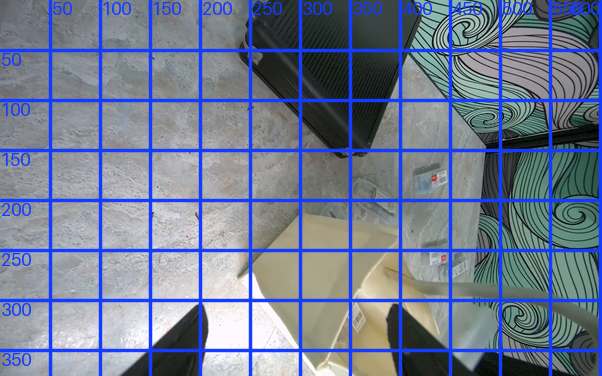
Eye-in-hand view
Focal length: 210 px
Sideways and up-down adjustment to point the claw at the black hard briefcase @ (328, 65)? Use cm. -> right: 4.1cm, then up: 10.2cm
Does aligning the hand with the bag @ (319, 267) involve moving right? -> yep
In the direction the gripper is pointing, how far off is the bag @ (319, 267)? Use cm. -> 9.0cm
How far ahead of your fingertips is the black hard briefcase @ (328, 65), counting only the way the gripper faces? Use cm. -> 24.7cm
